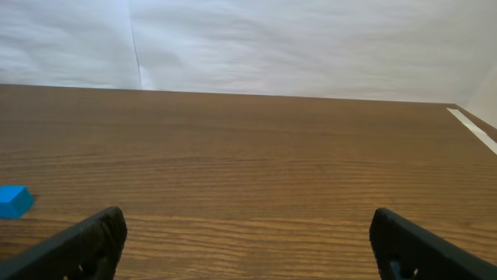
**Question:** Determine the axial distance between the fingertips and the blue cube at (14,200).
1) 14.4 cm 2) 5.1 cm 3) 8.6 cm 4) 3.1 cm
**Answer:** 1) 14.4 cm

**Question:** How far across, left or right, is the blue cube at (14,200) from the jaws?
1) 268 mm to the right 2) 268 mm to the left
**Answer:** 2) 268 mm to the left

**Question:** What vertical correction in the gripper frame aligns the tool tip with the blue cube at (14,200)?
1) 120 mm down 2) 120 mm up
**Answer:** 1) 120 mm down

